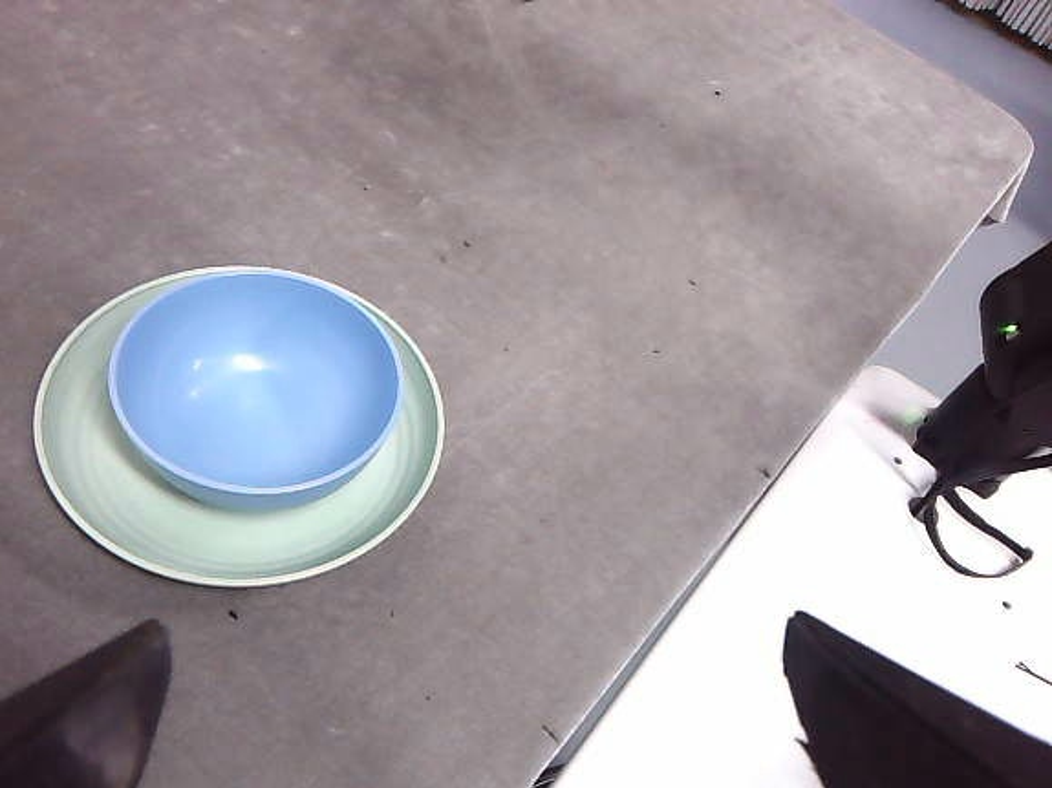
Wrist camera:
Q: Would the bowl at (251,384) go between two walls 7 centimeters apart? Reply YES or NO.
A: NO
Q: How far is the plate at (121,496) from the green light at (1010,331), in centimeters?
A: Around 48.3 centimeters
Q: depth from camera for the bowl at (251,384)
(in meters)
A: Around 0.456 meters
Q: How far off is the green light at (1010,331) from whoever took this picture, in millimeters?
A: Around 467 millimeters
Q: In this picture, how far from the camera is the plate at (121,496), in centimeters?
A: Around 40.6 centimeters
